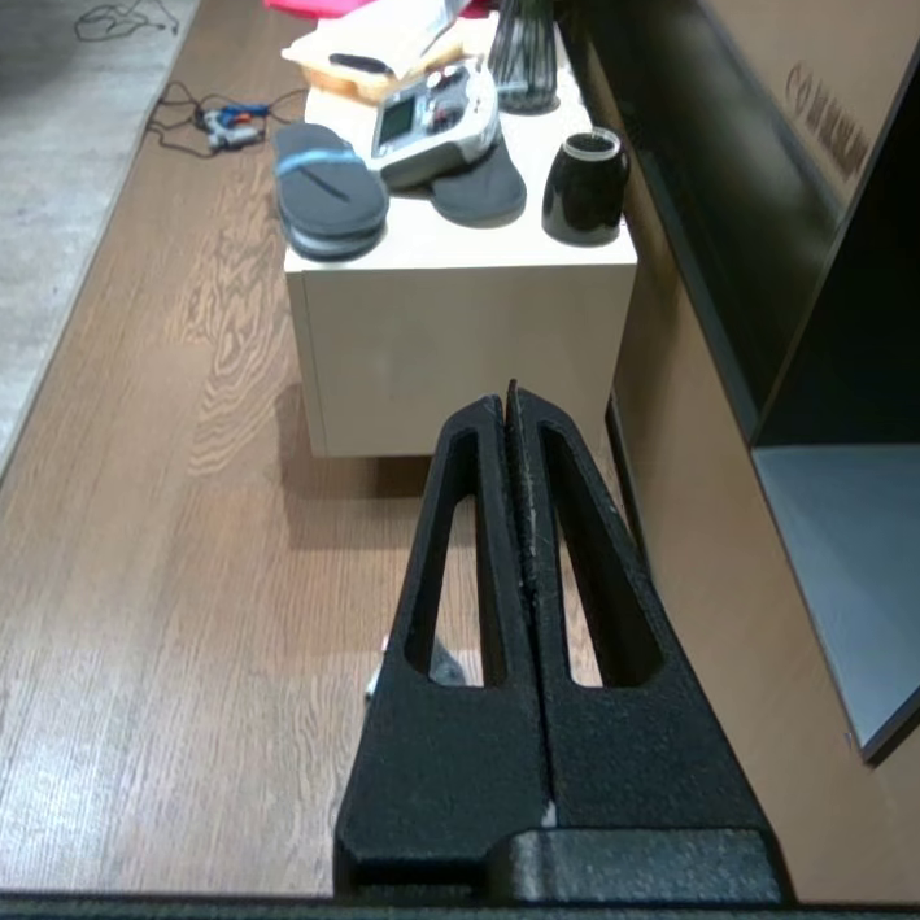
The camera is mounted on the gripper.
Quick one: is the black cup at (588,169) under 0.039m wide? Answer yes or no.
no
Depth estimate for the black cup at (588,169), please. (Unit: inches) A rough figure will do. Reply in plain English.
The camera sees the black cup at (588,169) at a depth of 34in.
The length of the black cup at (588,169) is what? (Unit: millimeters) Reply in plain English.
In real life, the black cup at (588,169) is about 119mm long.
